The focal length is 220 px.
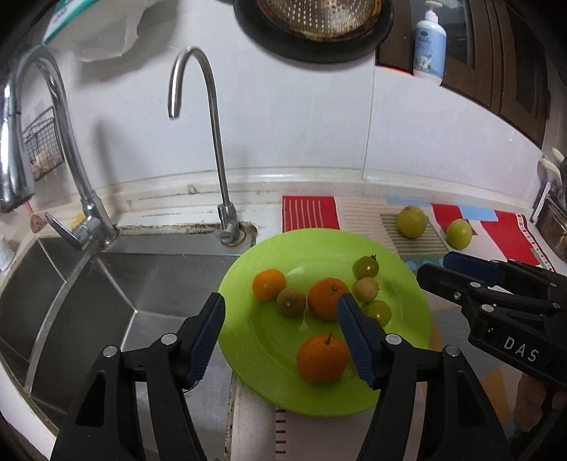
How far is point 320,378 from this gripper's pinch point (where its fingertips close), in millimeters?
73

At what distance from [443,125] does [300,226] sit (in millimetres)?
330

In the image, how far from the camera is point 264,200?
14.58 inches

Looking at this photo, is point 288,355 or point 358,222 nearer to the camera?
point 288,355

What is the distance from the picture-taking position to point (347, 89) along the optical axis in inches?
10.18

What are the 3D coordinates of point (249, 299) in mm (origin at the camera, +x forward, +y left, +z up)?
(207, 31, -57)

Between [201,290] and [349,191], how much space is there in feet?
1.015

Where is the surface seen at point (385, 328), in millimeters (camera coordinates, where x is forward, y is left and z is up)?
(185, -102, -86)

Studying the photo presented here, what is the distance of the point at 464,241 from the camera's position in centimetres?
25.7

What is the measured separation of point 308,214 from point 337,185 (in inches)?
3.08

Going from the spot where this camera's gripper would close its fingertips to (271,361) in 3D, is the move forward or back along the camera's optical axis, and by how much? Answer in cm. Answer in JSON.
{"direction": "forward", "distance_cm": 2.9}

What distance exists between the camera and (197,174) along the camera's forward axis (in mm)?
354

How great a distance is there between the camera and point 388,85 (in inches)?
9.61

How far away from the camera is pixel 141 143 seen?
0.308 meters

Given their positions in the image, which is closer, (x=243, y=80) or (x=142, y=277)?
(x=243, y=80)

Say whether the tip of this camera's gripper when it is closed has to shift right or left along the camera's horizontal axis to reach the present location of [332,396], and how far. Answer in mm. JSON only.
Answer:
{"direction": "right", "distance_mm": 40}

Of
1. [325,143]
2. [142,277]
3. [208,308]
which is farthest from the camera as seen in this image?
[142,277]

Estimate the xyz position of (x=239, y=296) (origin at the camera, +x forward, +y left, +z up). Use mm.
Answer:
(206, 40, -54)

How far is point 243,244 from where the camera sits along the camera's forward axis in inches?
12.53

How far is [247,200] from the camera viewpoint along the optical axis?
0.372 m

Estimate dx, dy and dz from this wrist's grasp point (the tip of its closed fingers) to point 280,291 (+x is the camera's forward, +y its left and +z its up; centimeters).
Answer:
(7.7, 0.1, -1.4)

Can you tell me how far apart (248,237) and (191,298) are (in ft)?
0.556

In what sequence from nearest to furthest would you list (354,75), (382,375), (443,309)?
(382,375)
(443,309)
(354,75)

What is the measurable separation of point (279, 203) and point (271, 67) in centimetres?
22.5

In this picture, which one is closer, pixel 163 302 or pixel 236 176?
pixel 236 176

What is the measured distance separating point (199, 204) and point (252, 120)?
0.177m

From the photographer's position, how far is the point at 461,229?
0.257 m
